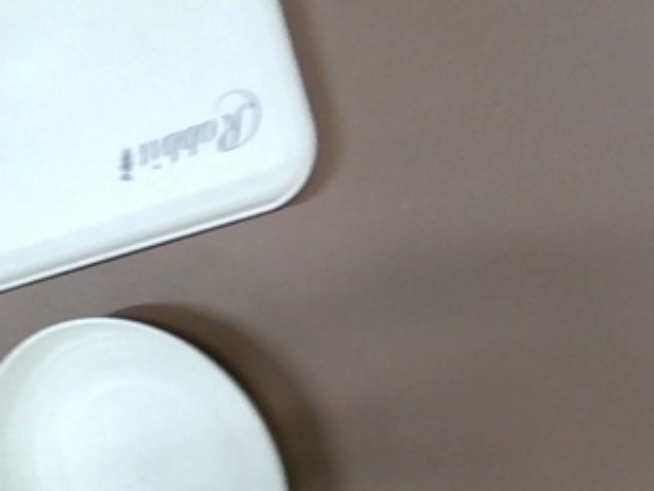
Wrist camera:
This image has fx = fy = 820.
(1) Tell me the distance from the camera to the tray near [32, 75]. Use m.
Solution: Approximately 0.461 m
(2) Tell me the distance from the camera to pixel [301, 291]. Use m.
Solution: Approximately 0.422 m
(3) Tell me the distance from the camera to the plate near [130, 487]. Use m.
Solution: Approximately 0.475 m
